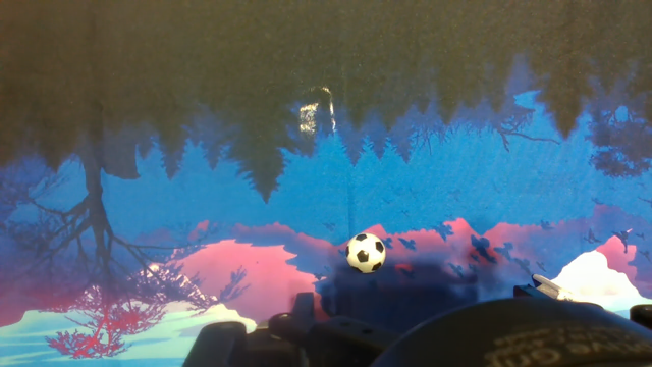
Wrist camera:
pixel 457,130 distance to camera	42.5 cm.
pixel 15,202 depth (from camera)	42.7 cm.
pixel 398,15 depth value	42.1 cm.
lens-to-pixel 155,182 distance	42.6 cm.
camera range to pixel 204,174	42.6 cm.
pixel 100,184 depth from viewpoint	42.7 cm.
pixel 457,130 distance from pixel 398,15	11.8 cm.
pixel 283,301 distance from lens	42.8 cm.
